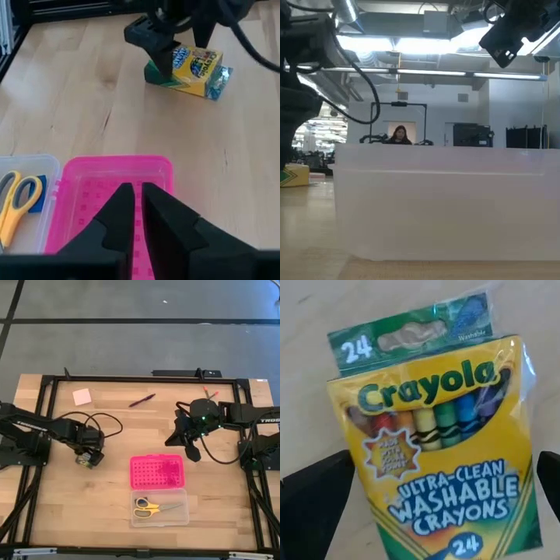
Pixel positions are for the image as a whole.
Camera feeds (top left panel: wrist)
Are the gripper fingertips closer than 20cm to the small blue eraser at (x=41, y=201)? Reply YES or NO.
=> NO
